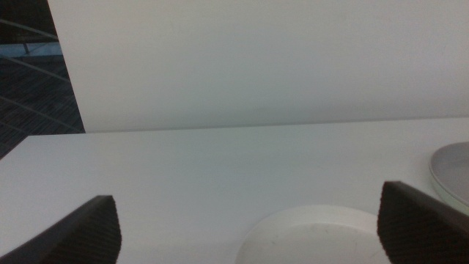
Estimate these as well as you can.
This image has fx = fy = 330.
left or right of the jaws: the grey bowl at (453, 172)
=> Right
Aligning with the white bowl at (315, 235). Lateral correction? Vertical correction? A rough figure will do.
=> Right: 8 centimeters; down: 16 centimeters
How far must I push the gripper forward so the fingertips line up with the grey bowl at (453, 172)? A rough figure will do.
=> 30 centimeters
